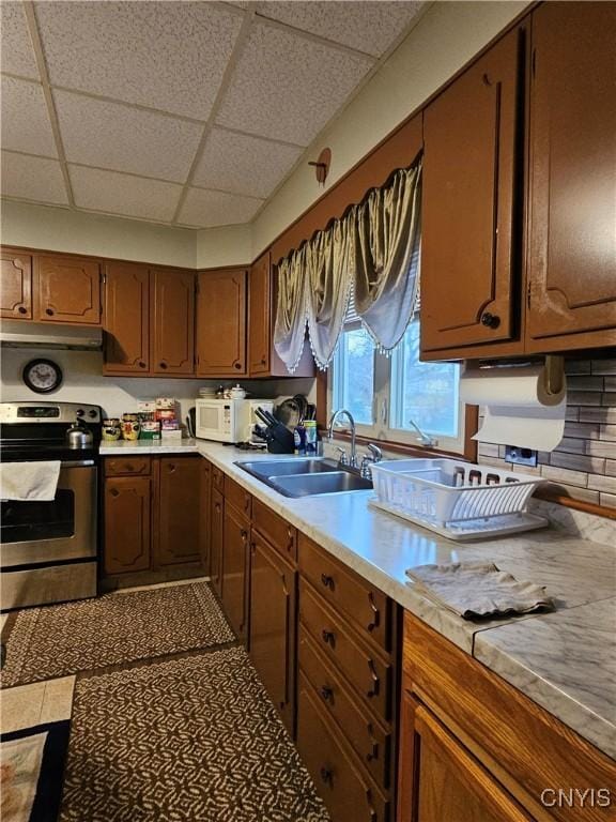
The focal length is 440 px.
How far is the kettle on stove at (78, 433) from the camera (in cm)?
278.9
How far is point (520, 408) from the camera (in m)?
1.199
